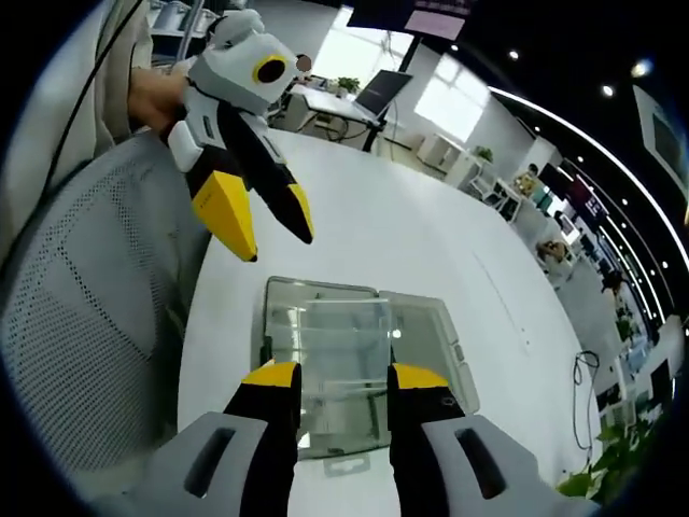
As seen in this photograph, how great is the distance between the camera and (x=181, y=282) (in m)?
0.236

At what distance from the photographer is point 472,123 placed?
153.22 inches

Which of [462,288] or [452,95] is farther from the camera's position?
[452,95]

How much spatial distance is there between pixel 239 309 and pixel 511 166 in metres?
6.731

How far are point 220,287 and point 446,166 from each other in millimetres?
4875

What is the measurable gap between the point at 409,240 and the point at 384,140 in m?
4.598

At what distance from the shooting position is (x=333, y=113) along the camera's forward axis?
0.665m

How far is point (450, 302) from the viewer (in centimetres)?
35.4

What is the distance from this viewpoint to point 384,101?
68.6 centimetres

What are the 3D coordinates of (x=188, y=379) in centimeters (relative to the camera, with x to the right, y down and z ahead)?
(-14.2, 10.5, 15.1)

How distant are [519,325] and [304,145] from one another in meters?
0.733

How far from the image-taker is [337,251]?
0.336 meters

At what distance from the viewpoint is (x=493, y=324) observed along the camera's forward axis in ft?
1.178

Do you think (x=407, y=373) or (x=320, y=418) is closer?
(x=407, y=373)

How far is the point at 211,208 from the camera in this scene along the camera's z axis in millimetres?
90

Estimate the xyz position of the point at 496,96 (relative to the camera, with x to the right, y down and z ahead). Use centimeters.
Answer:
(360.0, -397.3, 337.4)

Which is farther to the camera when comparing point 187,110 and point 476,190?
point 476,190
